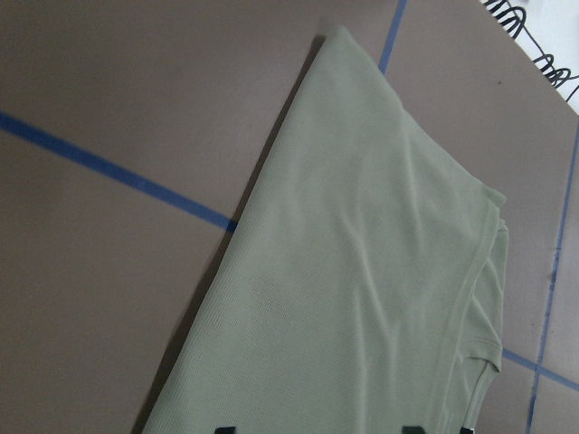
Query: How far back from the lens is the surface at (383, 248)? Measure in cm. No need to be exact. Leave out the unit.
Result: 41
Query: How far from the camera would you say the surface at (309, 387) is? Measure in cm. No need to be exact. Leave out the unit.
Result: 35
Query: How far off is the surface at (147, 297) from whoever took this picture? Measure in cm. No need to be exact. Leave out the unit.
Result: 28
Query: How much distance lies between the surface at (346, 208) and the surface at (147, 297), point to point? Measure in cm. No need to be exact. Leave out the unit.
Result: 19
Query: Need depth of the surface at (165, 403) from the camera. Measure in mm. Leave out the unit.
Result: 286
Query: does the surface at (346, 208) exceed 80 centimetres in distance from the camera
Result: No.
